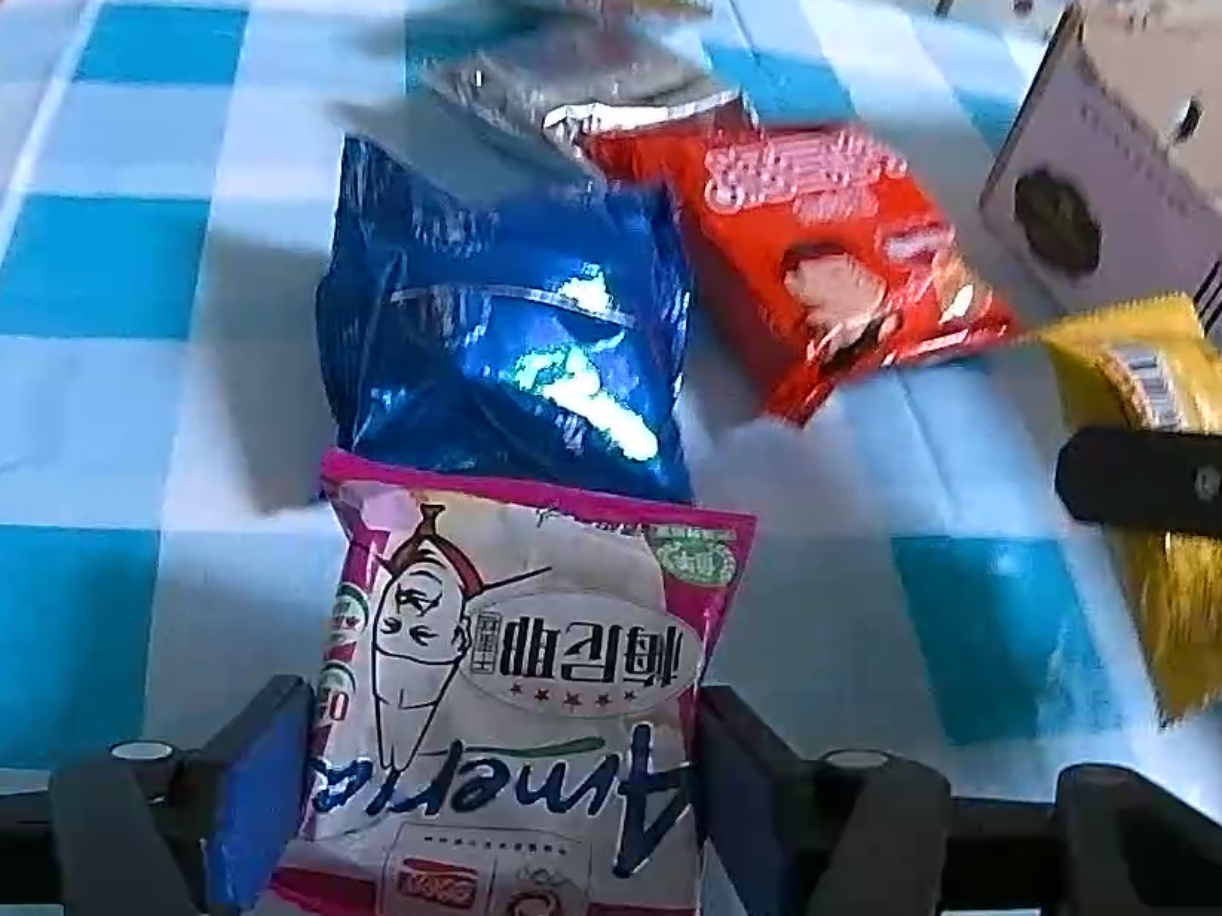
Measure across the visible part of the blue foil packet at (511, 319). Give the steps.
Actual size ≈ 8.2 cm
Endpoints: (317, 294), (686, 343)
Size in the image = √((686 - 317)² + (343 - 294)²) = 372 px
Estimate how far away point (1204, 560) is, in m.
0.173
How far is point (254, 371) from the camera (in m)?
0.255
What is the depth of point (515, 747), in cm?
13.1
